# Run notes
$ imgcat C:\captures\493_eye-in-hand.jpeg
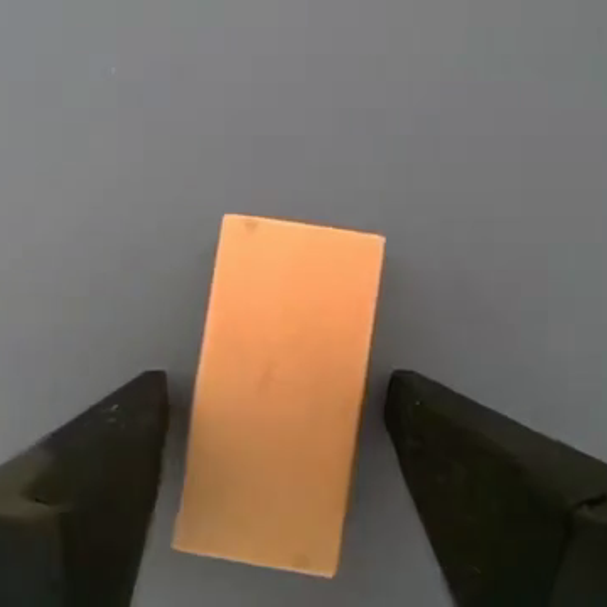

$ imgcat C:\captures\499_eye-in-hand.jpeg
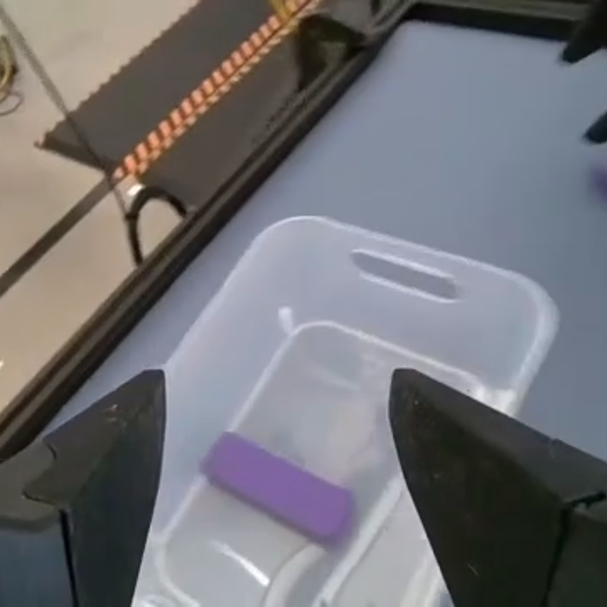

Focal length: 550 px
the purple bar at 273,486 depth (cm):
27
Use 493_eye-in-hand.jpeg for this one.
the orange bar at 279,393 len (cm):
6
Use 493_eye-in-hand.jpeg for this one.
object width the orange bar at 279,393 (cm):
3
